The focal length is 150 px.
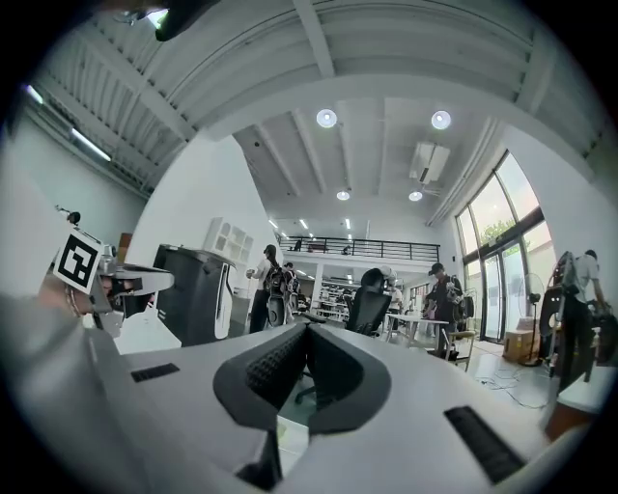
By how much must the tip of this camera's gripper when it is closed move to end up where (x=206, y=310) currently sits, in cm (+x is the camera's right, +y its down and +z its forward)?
(-88.9, 46.8, 96.1)

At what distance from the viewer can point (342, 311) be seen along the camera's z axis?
19.605 feet

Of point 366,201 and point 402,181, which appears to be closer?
point 402,181

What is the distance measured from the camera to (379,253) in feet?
19.568

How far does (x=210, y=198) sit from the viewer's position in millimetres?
2177

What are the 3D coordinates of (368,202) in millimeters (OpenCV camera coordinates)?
(2884, -2351, 6556)

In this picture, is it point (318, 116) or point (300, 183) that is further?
point (300, 183)

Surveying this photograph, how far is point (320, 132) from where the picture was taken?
171.95 inches

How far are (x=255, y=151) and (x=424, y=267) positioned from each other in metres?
8.429

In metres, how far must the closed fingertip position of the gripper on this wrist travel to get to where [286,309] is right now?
2.238

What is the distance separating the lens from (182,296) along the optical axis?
0.930 meters

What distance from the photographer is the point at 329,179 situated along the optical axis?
20.928 ft

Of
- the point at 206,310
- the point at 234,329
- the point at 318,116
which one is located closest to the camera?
the point at 206,310

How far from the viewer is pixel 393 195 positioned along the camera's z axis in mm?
6049

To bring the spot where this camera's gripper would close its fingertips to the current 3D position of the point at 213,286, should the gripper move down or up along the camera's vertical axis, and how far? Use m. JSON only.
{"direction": "down", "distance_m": 0.266}

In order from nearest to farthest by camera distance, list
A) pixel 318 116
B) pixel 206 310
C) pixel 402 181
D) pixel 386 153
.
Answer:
1. pixel 206 310
2. pixel 318 116
3. pixel 386 153
4. pixel 402 181

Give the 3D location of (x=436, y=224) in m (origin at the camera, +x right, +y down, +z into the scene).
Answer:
(5.847, -1.205, 5.326)

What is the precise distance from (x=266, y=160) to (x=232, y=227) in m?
4.454

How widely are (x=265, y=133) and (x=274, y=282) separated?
17.708 feet

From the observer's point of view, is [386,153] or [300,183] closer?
[386,153]

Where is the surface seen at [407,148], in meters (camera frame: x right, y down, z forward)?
(3.421, -3.579, 3.874)

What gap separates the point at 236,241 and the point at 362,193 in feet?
20.199

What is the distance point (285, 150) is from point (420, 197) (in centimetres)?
562.3

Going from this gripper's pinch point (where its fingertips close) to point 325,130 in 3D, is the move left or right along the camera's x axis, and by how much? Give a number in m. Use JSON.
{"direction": "right", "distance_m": 0.611}

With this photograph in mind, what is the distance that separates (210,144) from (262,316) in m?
2.367

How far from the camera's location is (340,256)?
6.276 metres

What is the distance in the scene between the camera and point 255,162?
5.640 metres
